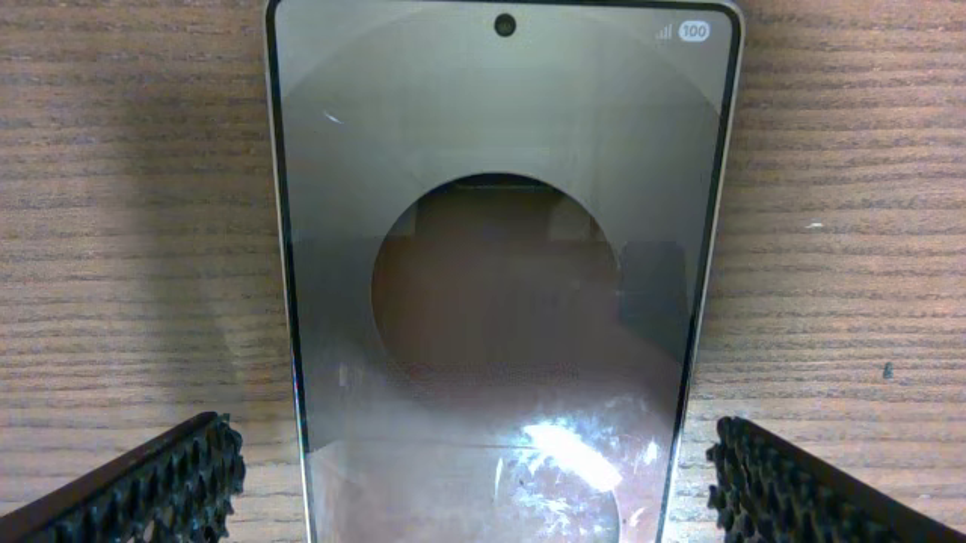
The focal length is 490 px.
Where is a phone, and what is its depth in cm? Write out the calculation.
Pixel: (501, 128)
Edges: (284, 271), (707, 271)
Size in pixels = 707 - 284 = 423 px
True size ≈ 7.7 cm
Depth = focal length * true size / size in pixels = 490 * 7.7 / 423 = 8.9 cm
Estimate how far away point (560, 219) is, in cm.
8.7
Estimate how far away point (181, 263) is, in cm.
9.4
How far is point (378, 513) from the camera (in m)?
0.105
